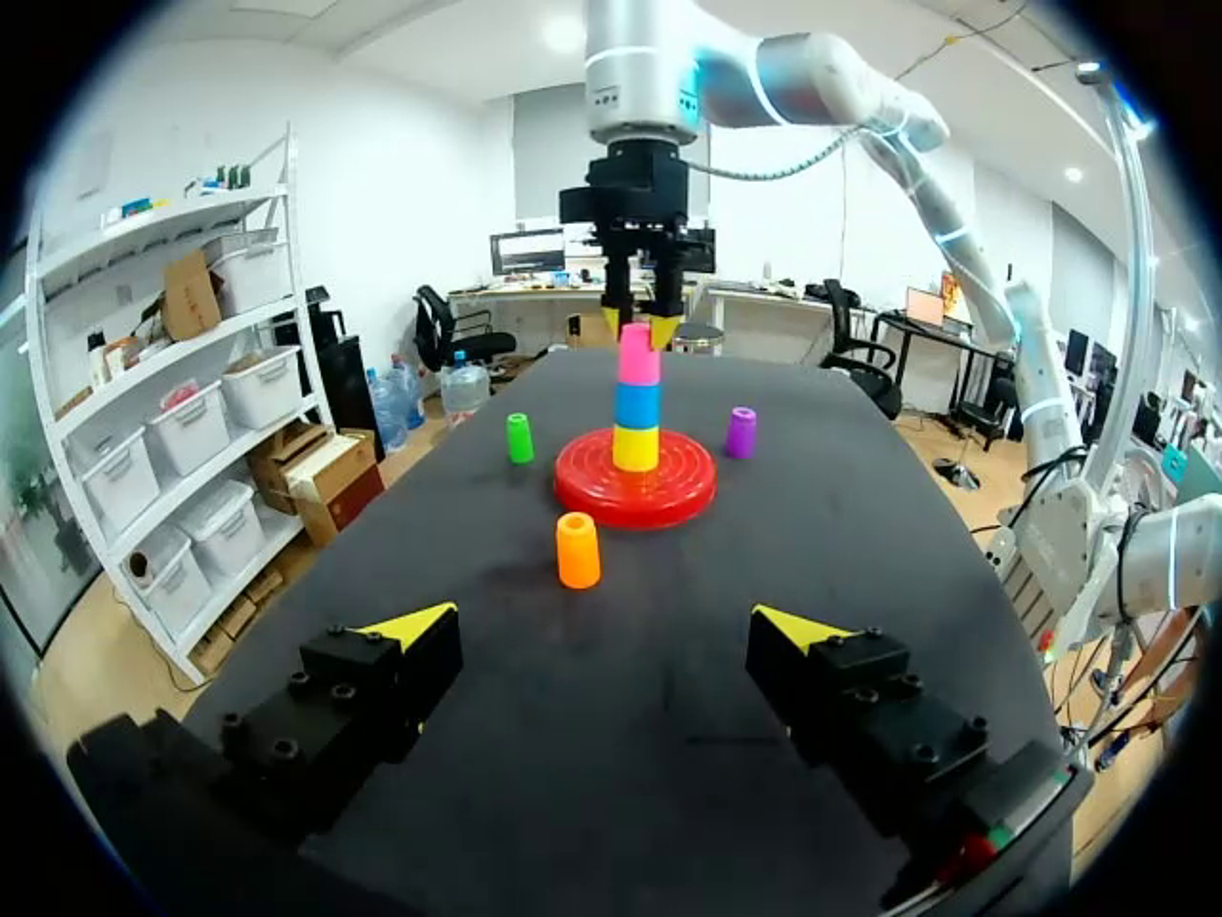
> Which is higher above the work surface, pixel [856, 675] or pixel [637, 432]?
pixel [856, 675]
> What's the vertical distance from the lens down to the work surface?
22.9 centimeters
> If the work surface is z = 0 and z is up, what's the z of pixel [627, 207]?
27.4 centimeters
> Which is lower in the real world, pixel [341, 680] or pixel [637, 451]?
pixel [637, 451]
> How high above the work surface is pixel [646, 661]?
0.0 centimeters
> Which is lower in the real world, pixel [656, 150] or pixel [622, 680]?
pixel [622, 680]
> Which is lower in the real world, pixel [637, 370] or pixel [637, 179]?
pixel [637, 370]
